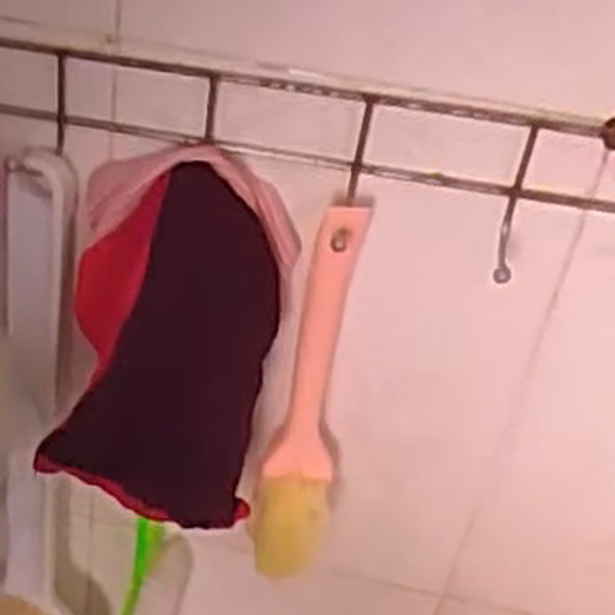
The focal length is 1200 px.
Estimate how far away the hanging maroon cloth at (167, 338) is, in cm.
50.1
